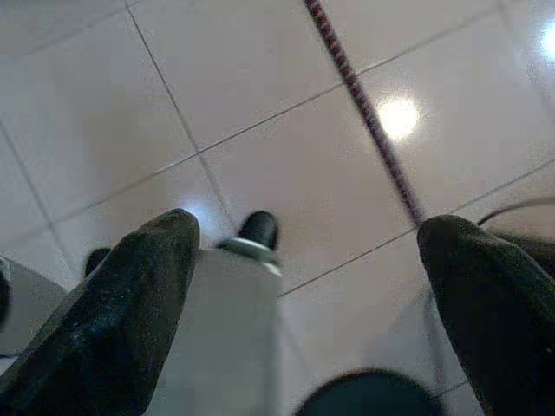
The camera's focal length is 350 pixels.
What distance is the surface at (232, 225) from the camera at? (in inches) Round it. 25 inches
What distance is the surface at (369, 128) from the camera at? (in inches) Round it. 25 inches
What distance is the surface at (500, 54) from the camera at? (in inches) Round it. 25 inches
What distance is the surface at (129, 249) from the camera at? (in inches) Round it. 3 inches
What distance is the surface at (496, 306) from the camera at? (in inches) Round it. 3 inches
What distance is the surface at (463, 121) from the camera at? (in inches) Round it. 25 inches
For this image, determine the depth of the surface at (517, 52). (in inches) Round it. 25 inches
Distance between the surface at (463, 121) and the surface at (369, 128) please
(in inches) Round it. 7 inches
